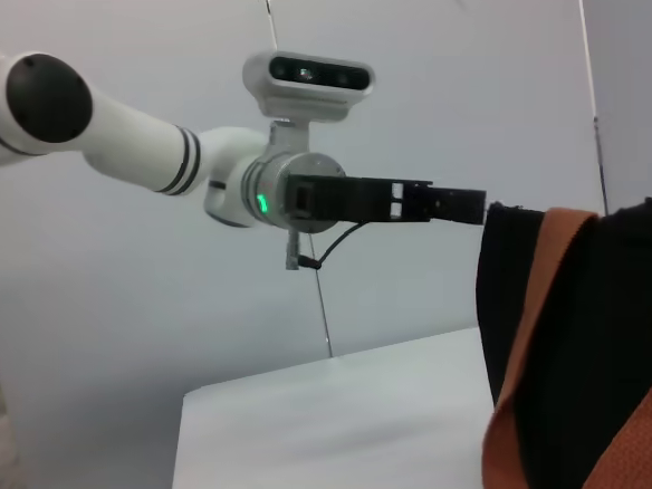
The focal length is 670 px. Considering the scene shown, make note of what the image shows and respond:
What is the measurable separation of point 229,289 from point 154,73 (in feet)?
0.88

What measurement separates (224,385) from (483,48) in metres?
0.54

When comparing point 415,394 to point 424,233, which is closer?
point 415,394

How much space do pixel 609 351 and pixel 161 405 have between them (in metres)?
0.65

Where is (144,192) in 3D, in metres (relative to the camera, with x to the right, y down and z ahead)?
(-0.213, -0.061, 0.802)

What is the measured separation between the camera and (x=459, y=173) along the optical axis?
2.899 ft

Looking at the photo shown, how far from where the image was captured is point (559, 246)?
30.3 centimetres

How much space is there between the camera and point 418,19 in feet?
2.79

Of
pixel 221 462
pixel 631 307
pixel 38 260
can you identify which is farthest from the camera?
pixel 38 260

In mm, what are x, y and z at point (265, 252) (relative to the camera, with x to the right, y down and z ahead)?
(-76, 10, 839)

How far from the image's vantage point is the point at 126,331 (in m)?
0.81

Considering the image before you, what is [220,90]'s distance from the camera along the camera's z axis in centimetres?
80.9

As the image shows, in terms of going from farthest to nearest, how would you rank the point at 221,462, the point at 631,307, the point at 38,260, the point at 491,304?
the point at 38,260
the point at 221,462
the point at 491,304
the point at 631,307

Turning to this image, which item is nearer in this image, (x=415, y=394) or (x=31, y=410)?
(x=415, y=394)

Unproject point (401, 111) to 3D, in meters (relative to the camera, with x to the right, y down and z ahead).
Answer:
(0.095, -0.169, 0.858)

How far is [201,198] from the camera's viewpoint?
2.677ft

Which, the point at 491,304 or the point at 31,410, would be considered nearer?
the point at 491,304

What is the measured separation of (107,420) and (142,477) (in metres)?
0.08

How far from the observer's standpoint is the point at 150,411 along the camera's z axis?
0.82 metres

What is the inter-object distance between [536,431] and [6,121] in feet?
1.21

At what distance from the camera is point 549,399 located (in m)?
0.30

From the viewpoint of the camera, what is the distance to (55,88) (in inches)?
17.69

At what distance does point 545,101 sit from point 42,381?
2.351 ft
